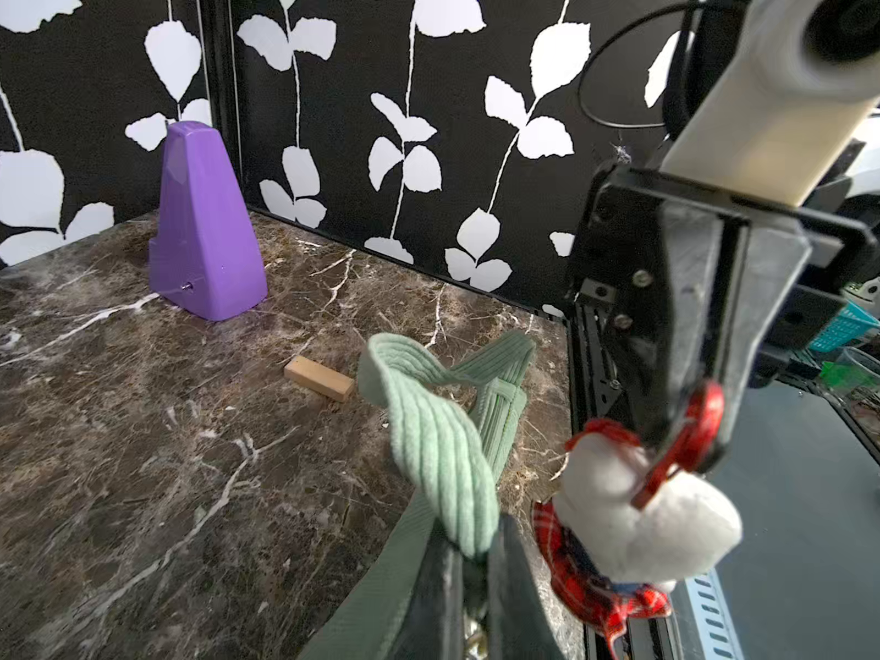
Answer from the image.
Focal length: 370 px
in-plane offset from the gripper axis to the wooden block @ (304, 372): 0.196 meters left, 0.153 meters down.
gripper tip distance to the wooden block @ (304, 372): 0.382 meters.
